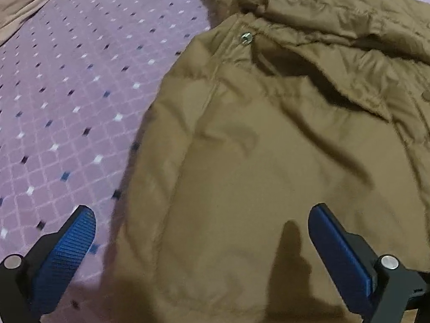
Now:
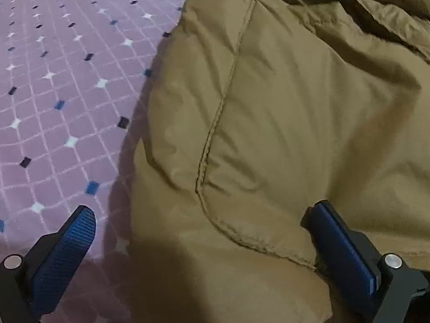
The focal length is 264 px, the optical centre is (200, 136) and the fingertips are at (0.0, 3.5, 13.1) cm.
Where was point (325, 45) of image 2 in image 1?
[287, 120]
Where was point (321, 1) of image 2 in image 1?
[289, 74]
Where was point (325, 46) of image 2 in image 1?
[287, 120]
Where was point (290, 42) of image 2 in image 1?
[248, 122]
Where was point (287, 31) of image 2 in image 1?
[247, 110]
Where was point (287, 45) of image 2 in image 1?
[244, 126]
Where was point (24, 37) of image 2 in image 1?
[30, 102]
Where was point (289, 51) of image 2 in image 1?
[246, 132]
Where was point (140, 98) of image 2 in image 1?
[126, 172]
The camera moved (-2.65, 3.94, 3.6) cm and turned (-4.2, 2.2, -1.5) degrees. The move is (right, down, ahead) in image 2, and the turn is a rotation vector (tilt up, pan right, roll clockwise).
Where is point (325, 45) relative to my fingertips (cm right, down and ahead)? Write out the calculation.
In image 1: (287, 120)
Lens distortion: too large to triangulate
Estimated depth: about 15.1 cm
Right of the camera: about 8.2 cm
Down from the camera: about -5.9 cm
From the fingertips = (right, down, depth) - fingertips = (8.2, -5.9, 15.1) - (0.0, 3.5, 13.1) = (8.2, -9.4, 2.0) cm
Between the fingers? no
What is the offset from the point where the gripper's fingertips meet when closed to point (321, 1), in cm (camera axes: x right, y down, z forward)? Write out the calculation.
In image 1: (289, 74)
Lens distortion: too large to triangulate
Estimated depth: about 18.1 cm
Right of the camera: about 10.1 cm
Down from the camera: about -11.2 cm
From the fingertips = (right, down, depth) - fingertips = (10.1, -11.2, 18.1) - (0.0, 3.5, 13.1) = (10.1, -14.7, 5.0) cm
Between the fingers? no
